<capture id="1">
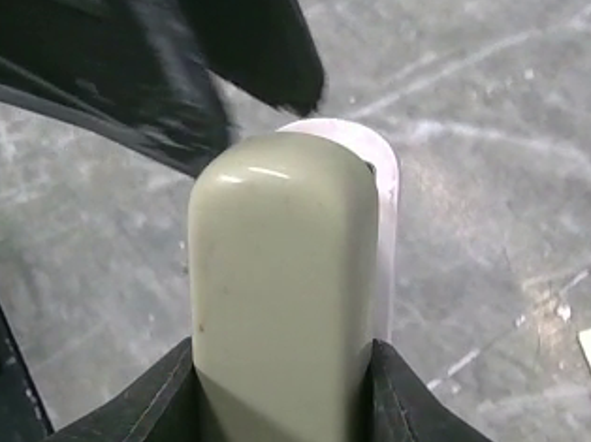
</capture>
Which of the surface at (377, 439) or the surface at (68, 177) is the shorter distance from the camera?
surface at (377, 439)
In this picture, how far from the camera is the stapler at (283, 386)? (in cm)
11.8
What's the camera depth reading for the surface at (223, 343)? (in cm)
11.8
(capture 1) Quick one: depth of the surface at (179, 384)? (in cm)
11.6
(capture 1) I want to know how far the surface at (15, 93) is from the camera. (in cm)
14.8
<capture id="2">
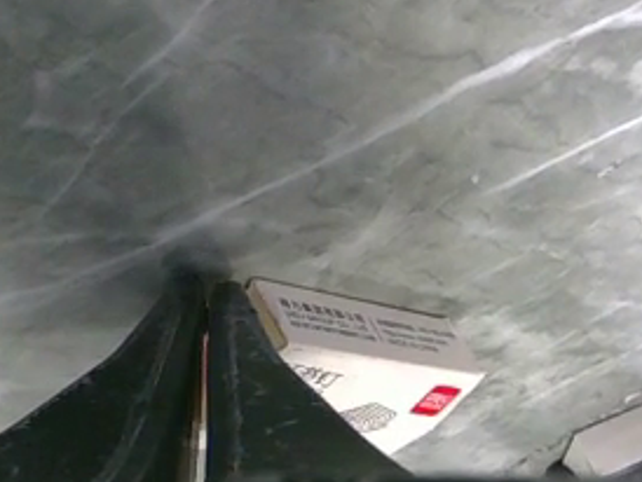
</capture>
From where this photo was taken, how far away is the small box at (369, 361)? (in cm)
16.0
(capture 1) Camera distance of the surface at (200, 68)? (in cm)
13.9
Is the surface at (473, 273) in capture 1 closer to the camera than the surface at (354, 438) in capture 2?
no
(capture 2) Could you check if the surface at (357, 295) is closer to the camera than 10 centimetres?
no
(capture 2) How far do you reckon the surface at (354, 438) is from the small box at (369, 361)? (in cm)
8.1
